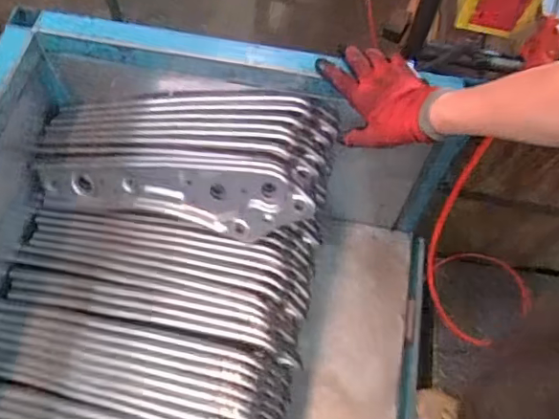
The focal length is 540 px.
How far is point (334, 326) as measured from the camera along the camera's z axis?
0.964 metres

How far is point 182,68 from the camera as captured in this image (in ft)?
2.431

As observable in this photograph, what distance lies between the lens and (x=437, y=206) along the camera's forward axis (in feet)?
3.370

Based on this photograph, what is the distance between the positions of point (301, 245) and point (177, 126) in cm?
25.0

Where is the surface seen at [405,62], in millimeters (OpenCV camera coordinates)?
(158, -185, 676)

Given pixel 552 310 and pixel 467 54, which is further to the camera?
pixel 552 310

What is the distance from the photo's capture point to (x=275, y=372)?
706 millimetres

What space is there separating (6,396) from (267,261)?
0.402 metres

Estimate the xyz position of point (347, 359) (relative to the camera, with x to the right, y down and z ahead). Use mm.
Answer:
(119, 260, 935)

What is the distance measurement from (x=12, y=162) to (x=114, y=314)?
12.10 inches

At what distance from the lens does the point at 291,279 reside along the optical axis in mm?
763

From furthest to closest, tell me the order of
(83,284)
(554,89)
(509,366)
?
(509,366)
(83,284)
(554,89)

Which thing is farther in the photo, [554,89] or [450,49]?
[450,49]

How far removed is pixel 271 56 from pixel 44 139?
0.387m

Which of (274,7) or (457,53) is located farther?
(274,7)

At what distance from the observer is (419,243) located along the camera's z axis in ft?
3.381

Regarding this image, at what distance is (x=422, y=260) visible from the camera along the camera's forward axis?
1.017 m

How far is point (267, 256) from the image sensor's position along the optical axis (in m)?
0.763

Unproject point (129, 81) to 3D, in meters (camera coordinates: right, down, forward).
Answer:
(-0.220, -0.188, 0.790)

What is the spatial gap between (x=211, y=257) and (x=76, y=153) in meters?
0.264

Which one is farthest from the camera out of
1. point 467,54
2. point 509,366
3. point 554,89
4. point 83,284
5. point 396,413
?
point 509,366

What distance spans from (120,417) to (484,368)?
2.894ft

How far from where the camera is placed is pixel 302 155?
0.709 metres
